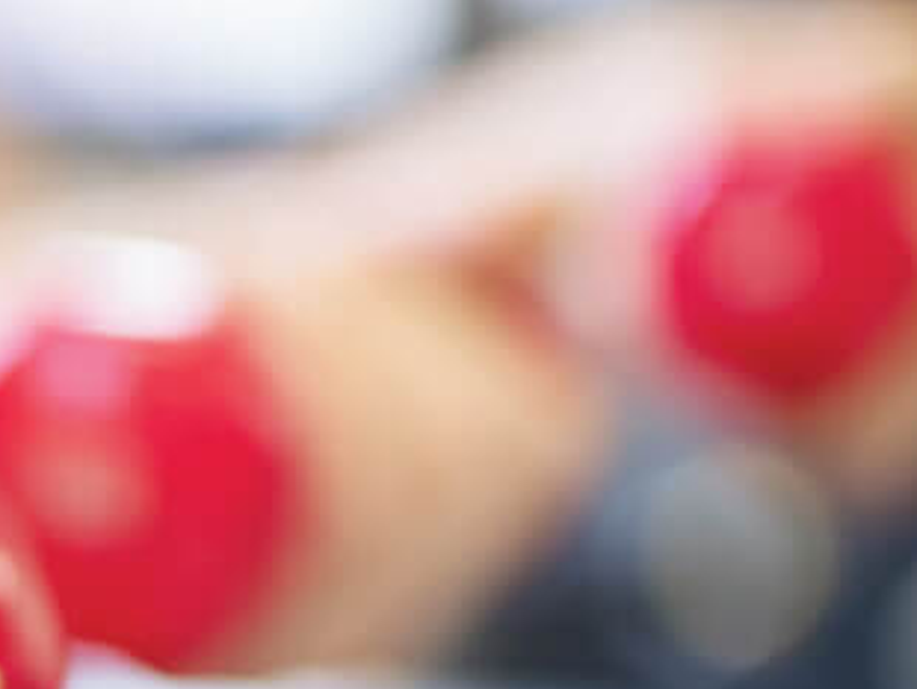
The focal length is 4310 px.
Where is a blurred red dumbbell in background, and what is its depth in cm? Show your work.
Pixel: (131, 442)
Edges: (48, 246), (223, 657)
Span in the image = √((223 - 48)² + (657 - 246)²) = 447 px
Physical span ≈ 7.3 cm
Depth = focal length · physical span / span in the image = 4310 · 7.3 / 447 = 70.4 cm
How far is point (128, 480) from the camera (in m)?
0.69
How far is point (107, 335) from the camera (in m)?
0.70
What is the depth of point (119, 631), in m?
0.71
